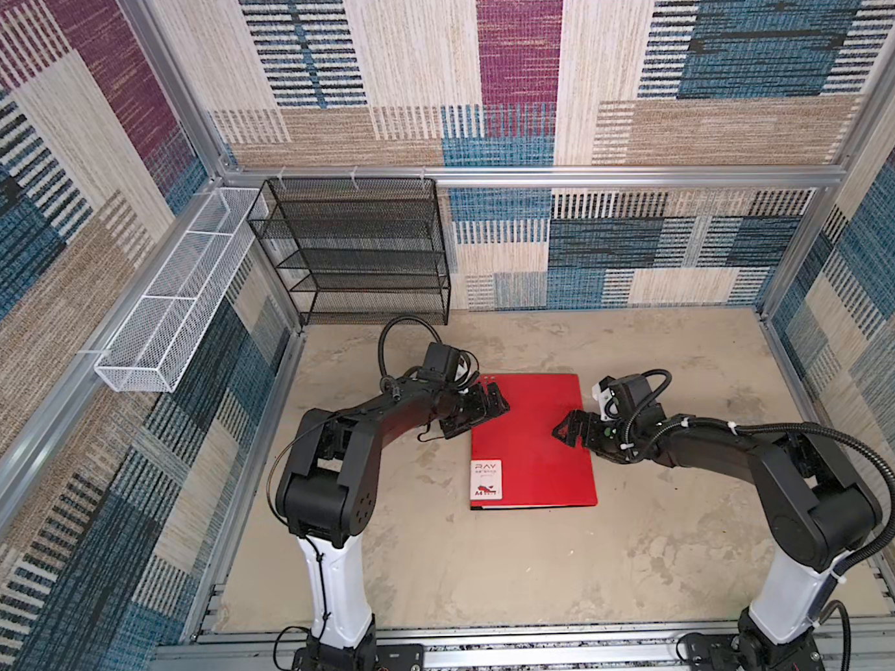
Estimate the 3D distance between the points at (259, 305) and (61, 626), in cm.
68.1
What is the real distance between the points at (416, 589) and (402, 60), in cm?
88.0
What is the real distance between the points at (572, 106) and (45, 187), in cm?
77.1
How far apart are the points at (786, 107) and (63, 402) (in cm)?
119.1
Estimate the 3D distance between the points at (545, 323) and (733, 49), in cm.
64.9
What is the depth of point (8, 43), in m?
0.560
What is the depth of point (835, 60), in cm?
83.0
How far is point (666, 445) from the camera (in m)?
0.705
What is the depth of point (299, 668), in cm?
75.0
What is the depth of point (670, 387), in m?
0.810
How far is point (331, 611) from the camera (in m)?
0.607
